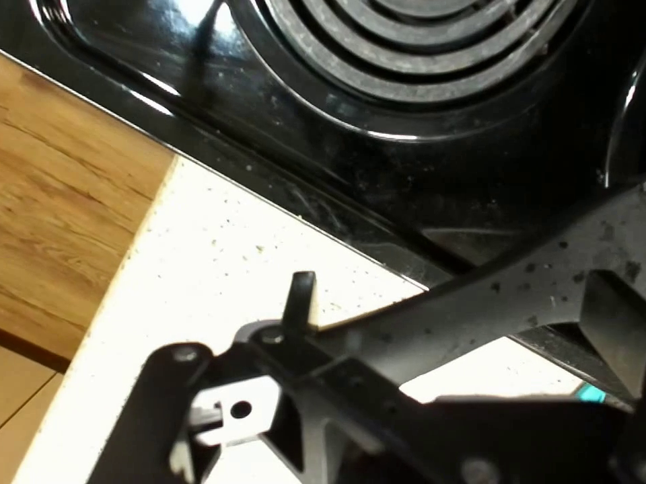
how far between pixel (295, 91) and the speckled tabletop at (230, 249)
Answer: That's roughly 116 mm.
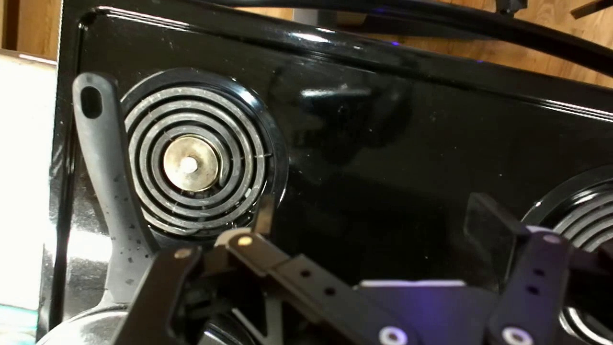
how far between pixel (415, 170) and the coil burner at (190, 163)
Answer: That's roughly 221 mm.
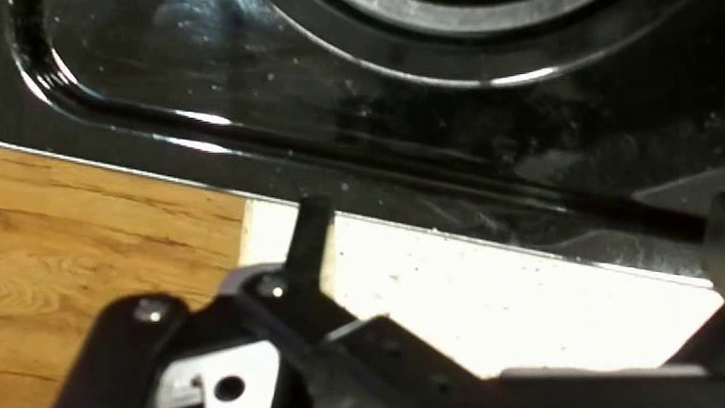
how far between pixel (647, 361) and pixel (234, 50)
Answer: That's roughly 214 mm.
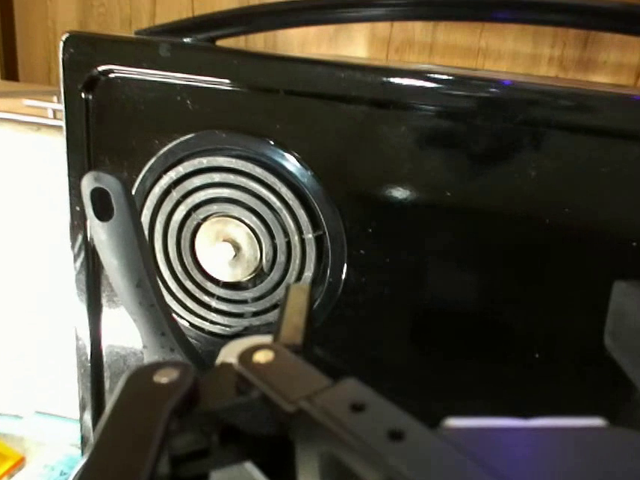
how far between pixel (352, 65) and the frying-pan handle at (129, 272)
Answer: That's roughly 206 mm.
